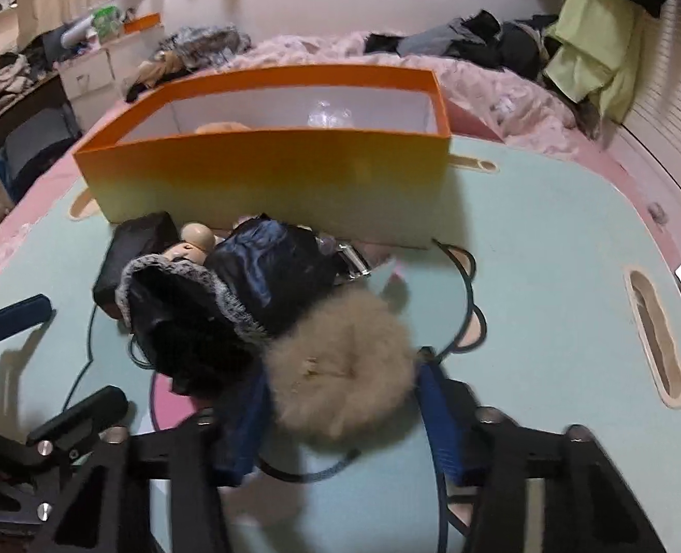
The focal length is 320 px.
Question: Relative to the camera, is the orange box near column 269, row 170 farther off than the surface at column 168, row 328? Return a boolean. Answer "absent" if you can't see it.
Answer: True

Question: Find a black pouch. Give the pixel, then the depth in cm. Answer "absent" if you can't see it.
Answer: column 134, row 248, 13.5 cm

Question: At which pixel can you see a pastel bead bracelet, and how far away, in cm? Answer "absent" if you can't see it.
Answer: absent

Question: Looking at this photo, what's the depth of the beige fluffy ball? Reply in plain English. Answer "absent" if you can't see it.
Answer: From the lens, the beige fluffy ball is about 9.6 cm away.

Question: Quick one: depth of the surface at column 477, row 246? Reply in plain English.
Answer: Seen from the camera, the surface at column 477, row 246 lies at a depth of 16.8 cm.

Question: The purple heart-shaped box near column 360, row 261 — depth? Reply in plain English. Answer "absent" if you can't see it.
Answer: absent

